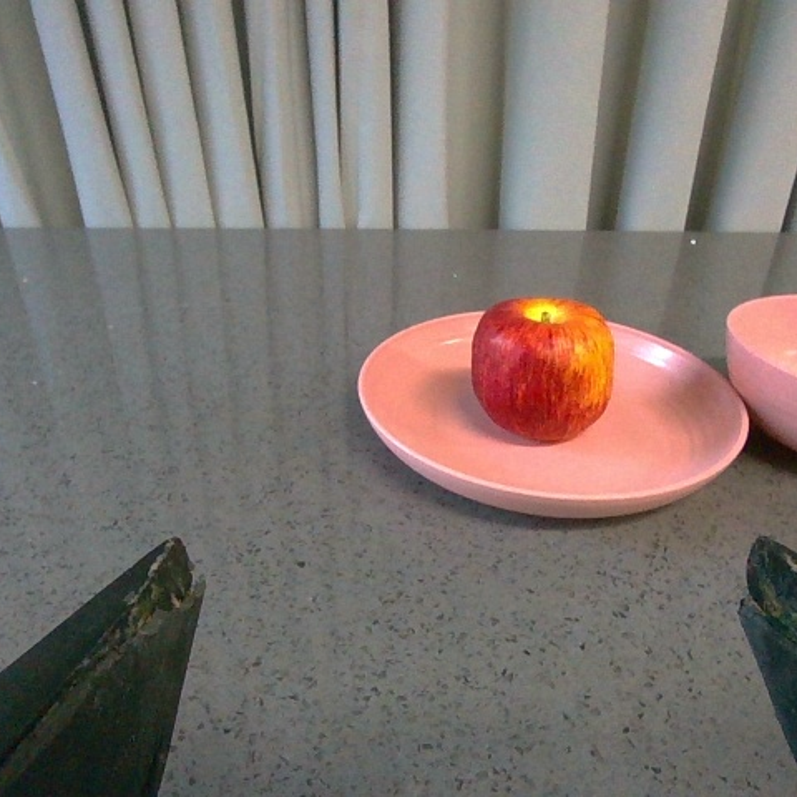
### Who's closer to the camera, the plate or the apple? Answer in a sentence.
The apple is closer to the camera.

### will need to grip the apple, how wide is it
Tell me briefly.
Something like 6.6 centimetres.

